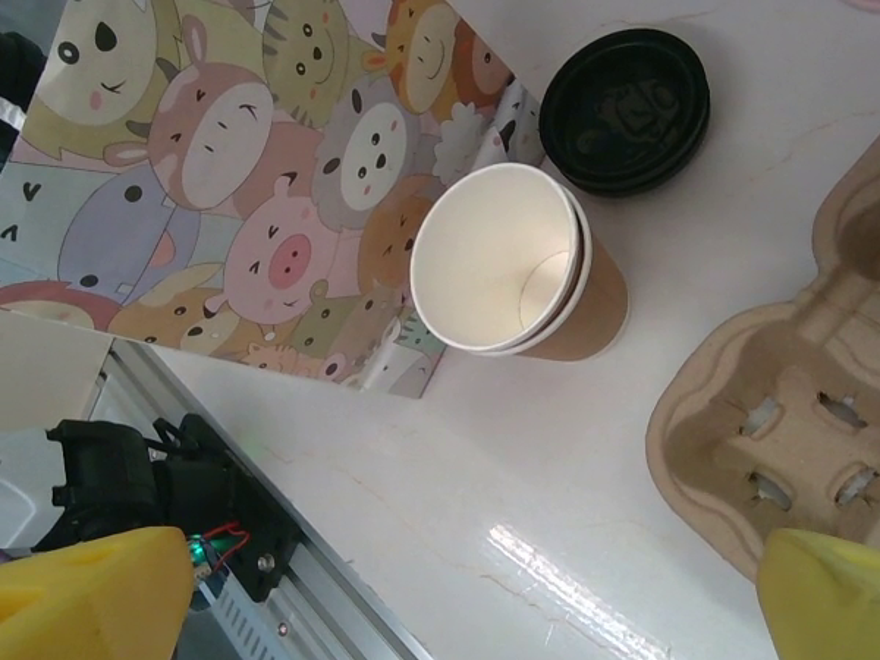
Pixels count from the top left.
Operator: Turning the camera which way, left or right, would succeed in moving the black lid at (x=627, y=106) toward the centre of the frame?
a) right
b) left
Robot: a
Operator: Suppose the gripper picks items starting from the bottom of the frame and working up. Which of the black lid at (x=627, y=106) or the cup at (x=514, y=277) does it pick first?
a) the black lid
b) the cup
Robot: b
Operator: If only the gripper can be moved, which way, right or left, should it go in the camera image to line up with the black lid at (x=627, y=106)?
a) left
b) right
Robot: b
